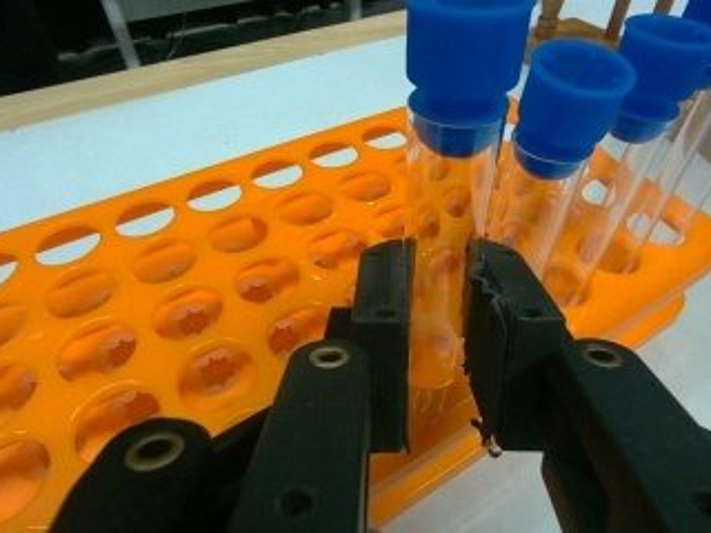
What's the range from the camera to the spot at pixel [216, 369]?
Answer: About 12.1 cm.
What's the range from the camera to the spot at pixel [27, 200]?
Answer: About 24.5 cm.
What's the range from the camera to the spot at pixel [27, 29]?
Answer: About 130.6 cm.
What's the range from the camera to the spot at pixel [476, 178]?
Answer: About 6.8 cm.
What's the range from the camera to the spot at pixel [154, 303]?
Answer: About 13.3 cm.
